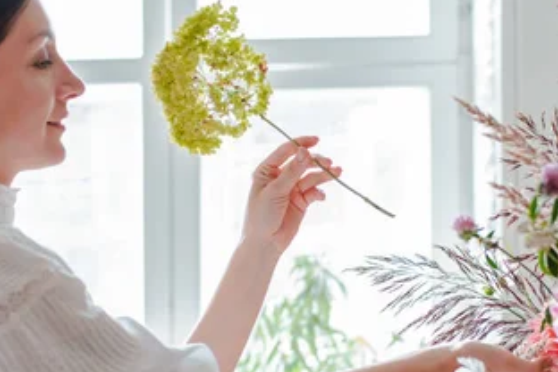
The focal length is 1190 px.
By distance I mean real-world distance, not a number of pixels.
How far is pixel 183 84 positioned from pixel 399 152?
1.26m

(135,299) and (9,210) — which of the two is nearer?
(9,210)

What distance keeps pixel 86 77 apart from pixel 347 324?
785 millimetres

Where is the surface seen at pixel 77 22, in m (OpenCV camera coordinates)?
(-0.45, -0.37, 2.73)

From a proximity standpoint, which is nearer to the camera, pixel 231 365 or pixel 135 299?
pixel 231 365

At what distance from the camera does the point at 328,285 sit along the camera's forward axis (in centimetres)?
247

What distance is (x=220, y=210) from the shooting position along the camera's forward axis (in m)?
2.63

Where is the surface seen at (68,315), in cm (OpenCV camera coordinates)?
(-20, 13, 116)

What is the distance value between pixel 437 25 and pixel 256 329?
0.75 metres

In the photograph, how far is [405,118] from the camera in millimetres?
2589

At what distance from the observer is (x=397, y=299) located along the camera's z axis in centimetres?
131

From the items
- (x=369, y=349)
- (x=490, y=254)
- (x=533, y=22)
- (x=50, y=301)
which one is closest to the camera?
(x=50, y=301)

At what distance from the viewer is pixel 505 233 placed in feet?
6.70

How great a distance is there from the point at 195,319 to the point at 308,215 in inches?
12.9

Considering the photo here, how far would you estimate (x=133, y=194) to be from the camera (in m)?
2.67

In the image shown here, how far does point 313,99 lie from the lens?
2603mm

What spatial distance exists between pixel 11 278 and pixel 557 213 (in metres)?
0.53

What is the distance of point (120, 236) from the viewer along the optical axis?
2665 mm

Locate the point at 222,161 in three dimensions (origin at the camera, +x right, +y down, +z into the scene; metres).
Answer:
(-0.12, -0.05, 2.62)

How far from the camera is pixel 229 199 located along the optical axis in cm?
263

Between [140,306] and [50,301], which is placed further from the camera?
[140,306]

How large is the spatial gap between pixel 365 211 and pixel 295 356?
372 millimetres

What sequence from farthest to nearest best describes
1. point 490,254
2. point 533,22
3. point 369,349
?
point 369,349 → point 533,22 → point 490,254
